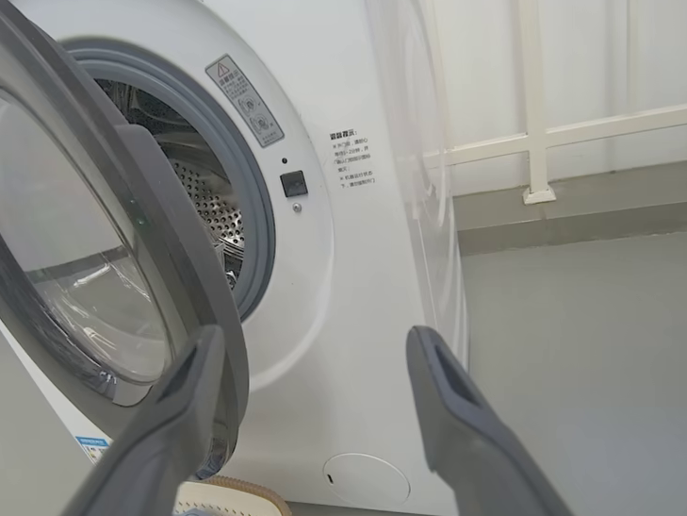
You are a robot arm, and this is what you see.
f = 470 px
**Does the gap between the lens and the white railing @ (x=639, y=124) exceed 77 inches?**
No

**Tell me which of the washing machine @ (x=356, y=237) and the steel drum @ (x=210, y=199) sits nearer to the lens.**
The washing machine

**Let me know whether the cream basket @ (x=239, y=500) is farther from the camera than 40 inches.**
No

